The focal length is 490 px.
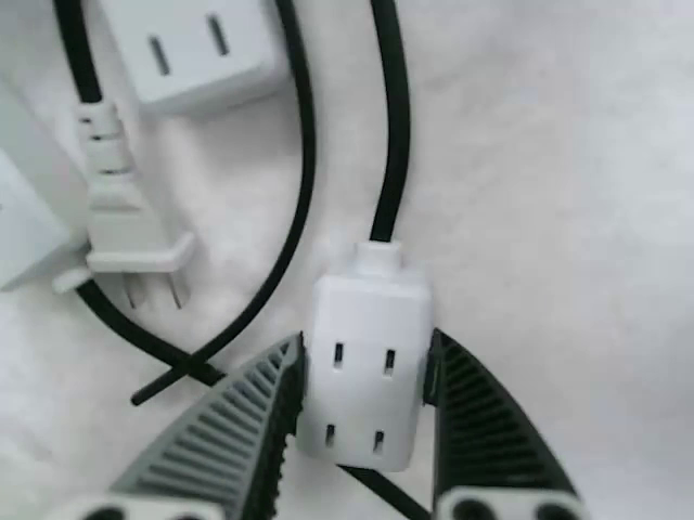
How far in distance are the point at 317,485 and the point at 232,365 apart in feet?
0.158

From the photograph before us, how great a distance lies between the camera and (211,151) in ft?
0.393

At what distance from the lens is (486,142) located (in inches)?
4.53

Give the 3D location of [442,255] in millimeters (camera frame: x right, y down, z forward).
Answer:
(24, -1, 125)

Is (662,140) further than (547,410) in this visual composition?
No

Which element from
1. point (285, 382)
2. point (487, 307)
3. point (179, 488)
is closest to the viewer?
point (179, 488)

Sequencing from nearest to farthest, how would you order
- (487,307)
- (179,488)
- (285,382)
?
(179,488)
(285,382)
(487,307)

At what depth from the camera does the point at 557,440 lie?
0.141 meters

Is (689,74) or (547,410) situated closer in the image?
(689,74)

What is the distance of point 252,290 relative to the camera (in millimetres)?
132

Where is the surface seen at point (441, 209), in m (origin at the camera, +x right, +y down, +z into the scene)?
(0.023, -0.013, 0.121)

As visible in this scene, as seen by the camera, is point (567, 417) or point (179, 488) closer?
point (179, 488)

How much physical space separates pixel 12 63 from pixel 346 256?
0.092 m

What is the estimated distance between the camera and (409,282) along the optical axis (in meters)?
0.110

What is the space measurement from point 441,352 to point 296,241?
0.147 feet

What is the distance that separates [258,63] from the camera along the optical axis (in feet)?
0.306

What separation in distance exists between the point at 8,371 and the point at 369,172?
0.123 m

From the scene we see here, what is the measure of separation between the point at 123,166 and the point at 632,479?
162mm

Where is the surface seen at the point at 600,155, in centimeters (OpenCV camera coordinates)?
(5.9, -2.4, 11.4)

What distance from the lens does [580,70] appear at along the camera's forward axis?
0.356 feet

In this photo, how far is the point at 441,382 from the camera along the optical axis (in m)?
0.103

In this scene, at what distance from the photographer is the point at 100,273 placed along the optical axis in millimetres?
132

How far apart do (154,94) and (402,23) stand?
0.180 ft
